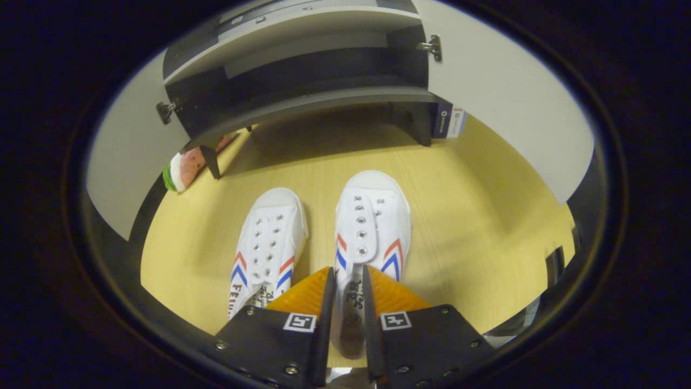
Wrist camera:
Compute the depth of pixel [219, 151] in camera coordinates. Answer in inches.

Approximately 16 inches.

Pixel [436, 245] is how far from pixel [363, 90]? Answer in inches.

It comes to 11 inches.

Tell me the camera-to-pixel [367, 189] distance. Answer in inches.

Looks like 8 inches.

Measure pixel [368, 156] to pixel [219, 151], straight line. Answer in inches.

About 18 inches apart.

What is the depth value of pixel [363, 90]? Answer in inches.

Looks like 9 inches.

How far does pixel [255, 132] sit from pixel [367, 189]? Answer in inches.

Somewhere around 18 inches.

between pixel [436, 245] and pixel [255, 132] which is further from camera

The farther one is pixel [255, 132].

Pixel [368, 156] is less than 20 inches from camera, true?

yes

